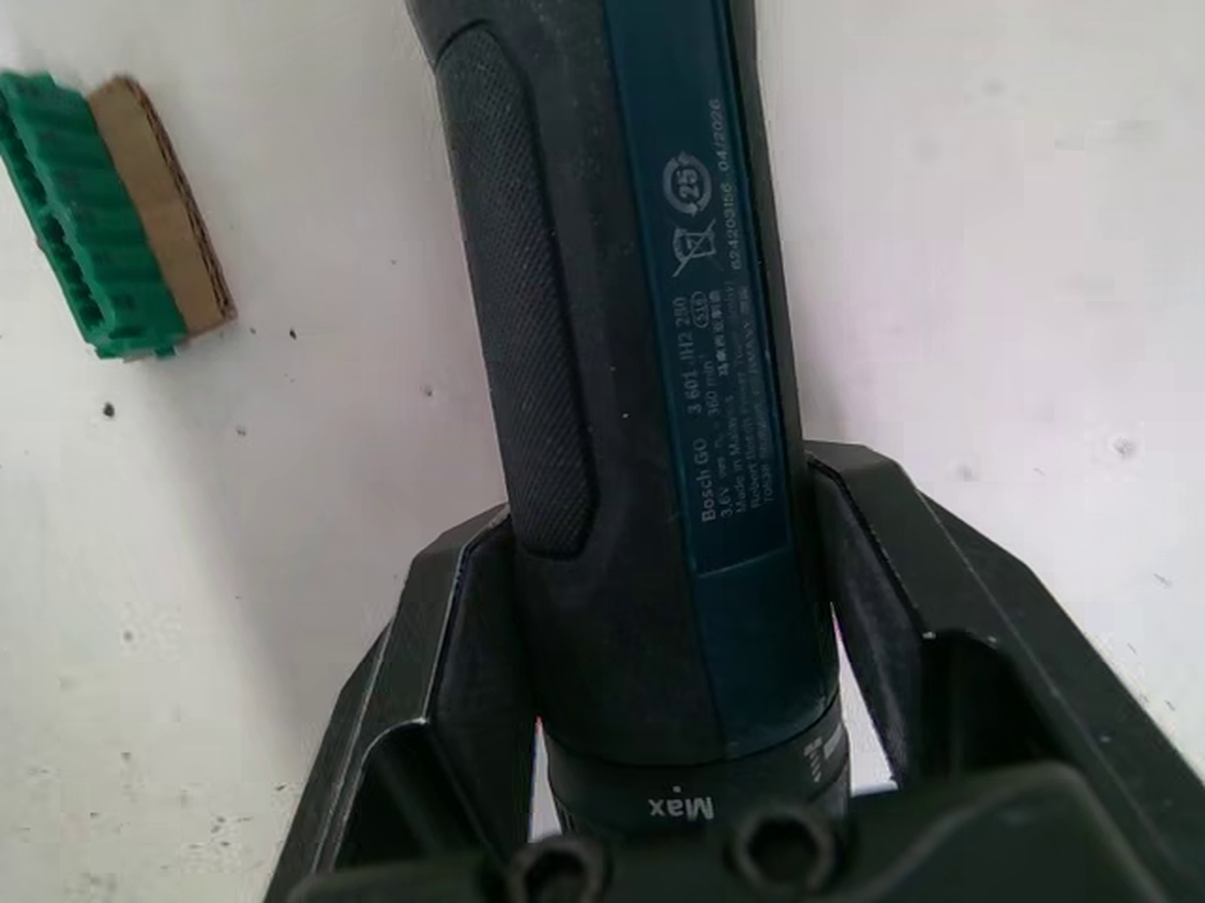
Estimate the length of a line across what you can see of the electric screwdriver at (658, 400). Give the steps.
Real span ≈ 3.2 cm
Edges: (496, 422), (793, 383)
Span in the image = sqrt((793 - 496)^2 + (422 - 383)^2) = 300 px
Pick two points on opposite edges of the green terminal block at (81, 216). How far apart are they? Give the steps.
Real span ≈ 4.5 cm
Edges: (21, 75), (142, 355)
Span in the image = sqrt((142 - 21)^2 + (355 - 75)^2) = 305 px
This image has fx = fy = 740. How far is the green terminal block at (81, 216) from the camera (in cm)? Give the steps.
Depth = focal length * real span / span in the image = 740 * 4.5 / 305 = 10.9 cm
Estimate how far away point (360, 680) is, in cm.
6.9
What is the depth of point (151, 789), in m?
0.150
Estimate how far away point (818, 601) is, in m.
0.082
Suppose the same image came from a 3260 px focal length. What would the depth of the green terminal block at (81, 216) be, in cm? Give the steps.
Depth = focal length * real span / span in the image = 3260 * 4.5 / 305 = 48.1 cm
